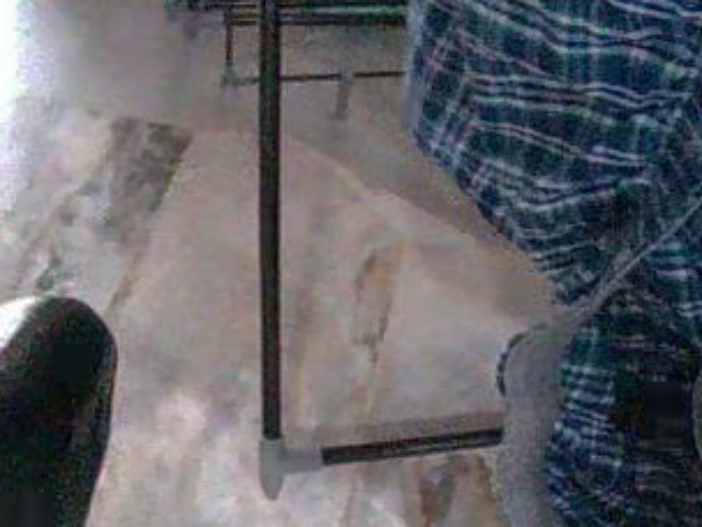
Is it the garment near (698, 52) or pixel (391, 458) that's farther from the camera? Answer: Pixel (391, 458).
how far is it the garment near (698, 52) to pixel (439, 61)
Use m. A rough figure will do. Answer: 0.09 m.
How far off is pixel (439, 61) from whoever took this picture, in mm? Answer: 300 mm.
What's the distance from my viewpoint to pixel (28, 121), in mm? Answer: 1181 mm.
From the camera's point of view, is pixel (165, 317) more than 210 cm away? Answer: No.
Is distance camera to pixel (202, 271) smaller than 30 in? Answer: No.
